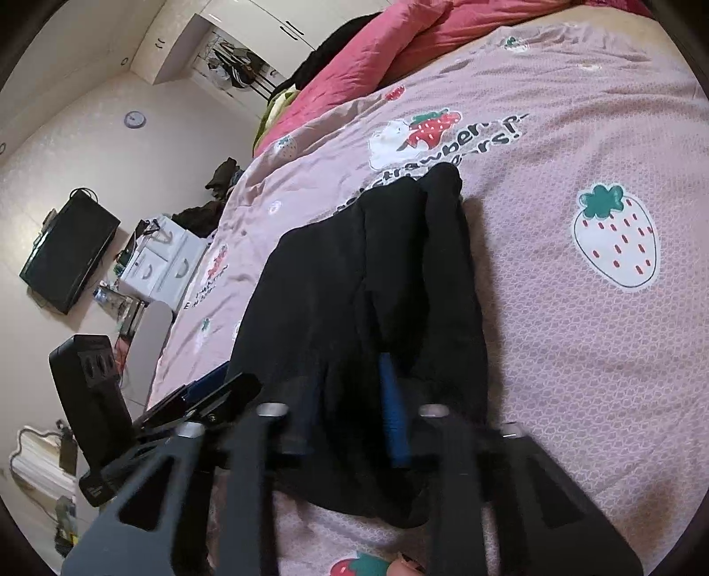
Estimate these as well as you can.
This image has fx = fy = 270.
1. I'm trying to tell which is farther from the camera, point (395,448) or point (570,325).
point (570,325)
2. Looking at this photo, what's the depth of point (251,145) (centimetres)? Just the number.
273.8
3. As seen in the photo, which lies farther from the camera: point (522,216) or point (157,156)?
point (157,156)
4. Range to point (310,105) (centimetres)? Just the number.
61.8
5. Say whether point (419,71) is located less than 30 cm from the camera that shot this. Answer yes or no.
no
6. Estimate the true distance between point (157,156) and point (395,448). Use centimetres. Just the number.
276.0
